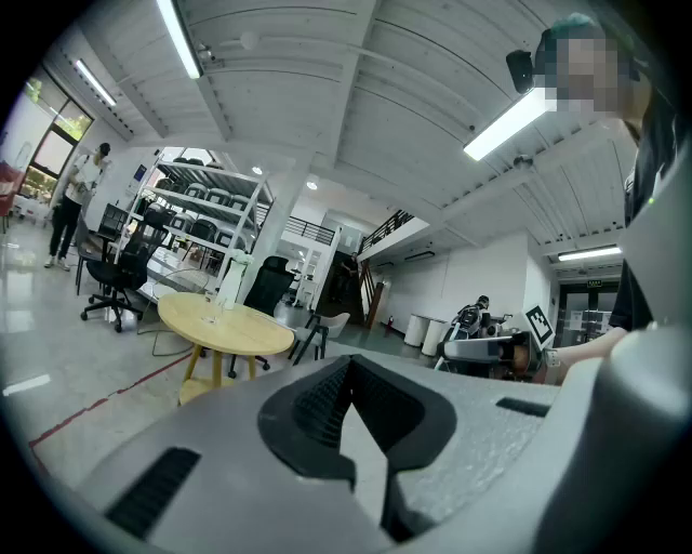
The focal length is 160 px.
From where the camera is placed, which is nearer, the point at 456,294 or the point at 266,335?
the point at 266,335

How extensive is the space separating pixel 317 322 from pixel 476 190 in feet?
9.457

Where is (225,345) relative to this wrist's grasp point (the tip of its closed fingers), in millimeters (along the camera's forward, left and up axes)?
(292, 372, -157)

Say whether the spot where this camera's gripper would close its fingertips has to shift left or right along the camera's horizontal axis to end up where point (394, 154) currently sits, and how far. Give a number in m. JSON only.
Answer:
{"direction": "right", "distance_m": 0.641}

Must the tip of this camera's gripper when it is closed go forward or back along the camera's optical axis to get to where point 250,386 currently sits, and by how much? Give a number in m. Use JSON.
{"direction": "back", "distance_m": 0.046}

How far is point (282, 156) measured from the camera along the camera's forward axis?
7.022 ft

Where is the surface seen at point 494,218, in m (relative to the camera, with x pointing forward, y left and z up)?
(2.159, -2.540, 0.994)

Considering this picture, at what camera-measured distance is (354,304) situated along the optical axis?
5.083 m

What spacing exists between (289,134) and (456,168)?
2446 mm

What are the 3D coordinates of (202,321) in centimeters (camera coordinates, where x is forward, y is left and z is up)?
(45.9, 51.3, -16.5)

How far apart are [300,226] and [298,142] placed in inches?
191.53

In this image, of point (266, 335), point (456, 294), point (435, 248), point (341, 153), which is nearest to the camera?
point (266, 335)

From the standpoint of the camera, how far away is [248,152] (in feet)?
6.650

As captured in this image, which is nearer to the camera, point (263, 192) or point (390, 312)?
point (263, 192)

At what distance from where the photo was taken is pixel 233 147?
1989 mm

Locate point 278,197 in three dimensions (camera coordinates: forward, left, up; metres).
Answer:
(2.069, 0.961, 1.100)

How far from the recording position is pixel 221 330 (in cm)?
47.4

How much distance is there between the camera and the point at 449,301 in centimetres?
340.3

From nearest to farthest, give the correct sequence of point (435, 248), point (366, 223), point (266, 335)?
1. point (266, 335)
2. point (435, 248)
3. point (366, 223)

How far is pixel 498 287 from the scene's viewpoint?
2344 millimetres

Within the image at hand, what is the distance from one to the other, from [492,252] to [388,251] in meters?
2.925

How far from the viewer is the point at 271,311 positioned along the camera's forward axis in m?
1.540

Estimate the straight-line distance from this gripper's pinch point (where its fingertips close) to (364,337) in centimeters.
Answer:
344.5

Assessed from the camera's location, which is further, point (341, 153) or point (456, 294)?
point (456, 294)

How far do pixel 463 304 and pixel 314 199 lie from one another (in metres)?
6.787

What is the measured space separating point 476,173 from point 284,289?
281.0 centimetres

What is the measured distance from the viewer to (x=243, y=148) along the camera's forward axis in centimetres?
201.8
